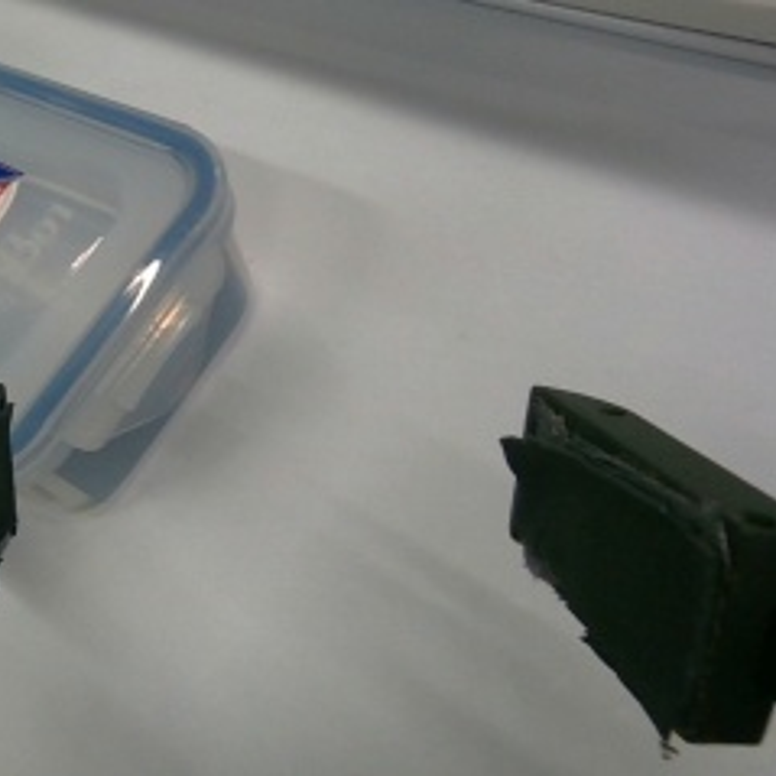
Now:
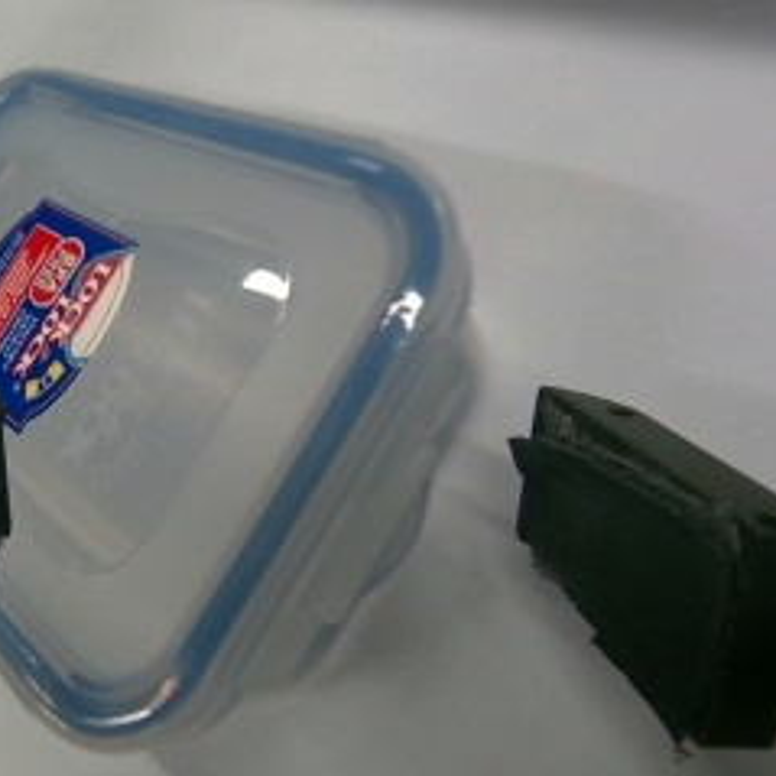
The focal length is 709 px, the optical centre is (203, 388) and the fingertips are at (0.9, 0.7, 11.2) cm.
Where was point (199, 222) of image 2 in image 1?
[67, 165]
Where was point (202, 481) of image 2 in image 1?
[52, 318]
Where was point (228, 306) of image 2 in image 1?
[82, 217]
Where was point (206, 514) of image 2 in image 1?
[52, 337]
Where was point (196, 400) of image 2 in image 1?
[53, 271]
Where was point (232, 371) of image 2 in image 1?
[79, 255]
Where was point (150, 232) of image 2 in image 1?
[33, 168]
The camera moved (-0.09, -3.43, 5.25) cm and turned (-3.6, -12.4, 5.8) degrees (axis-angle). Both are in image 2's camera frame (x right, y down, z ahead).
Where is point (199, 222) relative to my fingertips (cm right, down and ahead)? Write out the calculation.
Match in image 1: (67, 165)
Lens distortion: small
Without the rotation = (67, 165) rotated by (3.6, 12.4, -5.8) degrees = (197, 128)
Shift in y = 128 - 222 = -94 px
Pixels from centre = 128 - 388 = -260 px
Depth = (focal length * move down - pixels from centre * move ahead) / shift = (709 * (-3.43) - (-260) * 5.25) / (-94) = (-2431.87 - (-1365)) / (-94) = -1066.87 / (-94) = 11.3 cm
Right of the camera = (x - centre x) * depth / focal length = (199 - 203) * 11.3 / 709 = -0.1 cm
Down from the camera = (y - centre y) * depth / focal length = (222 - 388) * 11.3 / 709 = -2.6 cm
Offset = (right, down, depth) - fingertips = (-0.1, -2.6, 11.3) - (0.9, 0.7, 11.2) = (-1.0, -3.3, 0.1) cm
Is that point where the fingertips would close? no
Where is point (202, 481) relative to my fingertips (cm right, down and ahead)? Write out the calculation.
Match in image 1: (52, 318)
Lens distortion: small
Without the rotation = (52, 318) rotated by (3.6, 12.4, -5.8) degrees = (199, 282)
Shift in y = 282 - 481 = -199 px
Pixels from centre = 282 - 388 = -106 px
Depth = (focal length * move down - pixels from centre * move ahead) / shift = (709 * (-3.43) - (-106) * 5.25) / (-199) = (-2431.87 - (-556.5)) / (-199) = -1875.37 / (-199) = 9.4 cm
Right of the camera = (x - centre x) * depth / focal length = (202 - 203) * 9.4 / 709 = 0.0 cm
Down from the camera = (y - centre y) * depth / focal length = (481 - 388) * 9.4 / 709 = 1.2 cm
Offset = (right, down, depth) - fingertips = (0.0, 1.2, 9.4) - (0.9, 0.7, 11.2) = (-0.9, 0.5, -1.8) cm
Is that point where the fingertips would close? yes
